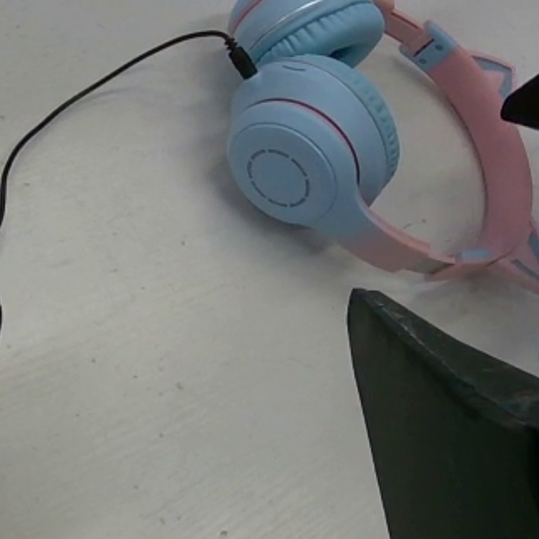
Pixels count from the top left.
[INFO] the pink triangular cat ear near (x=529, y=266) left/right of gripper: Right
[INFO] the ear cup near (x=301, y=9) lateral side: Right
